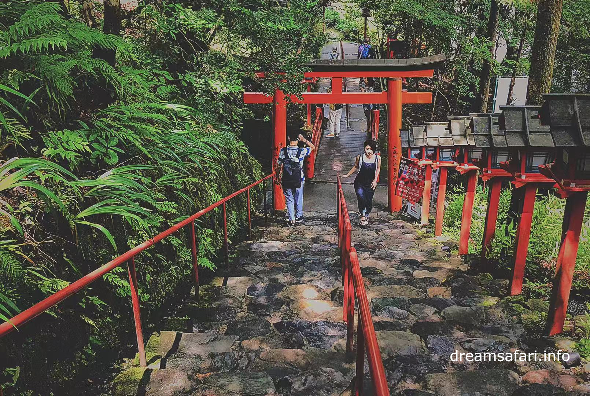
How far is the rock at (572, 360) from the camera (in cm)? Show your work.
Opposite edges: (560, 360), (581, 360)
Real size ≈ 15.6 cm
Size in the image = 581 - 560 = 21 px
Focal length ≈ 420 px
Distance from the camera = focal length * real size / size in the image = 420 * 15.6 / 21 = 312.0 cm
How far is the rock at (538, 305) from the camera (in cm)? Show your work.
Opposite edges: (525, 304), (548, 305)
Real size ≈ 24.3 cm
Size in the image = sqrt((548 - 525)^2 + (305 - 304)^2) = 23 px
Distance from the camera = focal length * real size / size in the image = 420 * 24.3 / 23 = 443.7 cm
